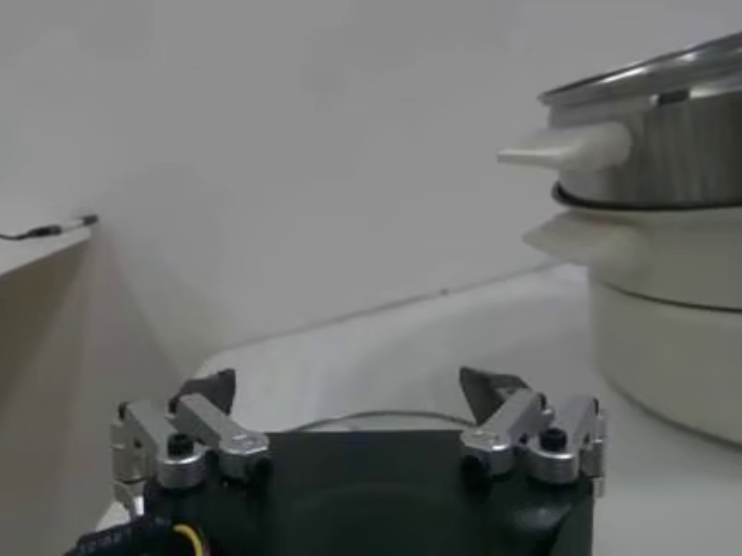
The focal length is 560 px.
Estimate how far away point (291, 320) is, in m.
0.755
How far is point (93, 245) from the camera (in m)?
0.760
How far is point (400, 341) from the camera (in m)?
0.615
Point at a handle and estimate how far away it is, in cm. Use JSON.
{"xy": [585, 147], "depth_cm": 31.4}
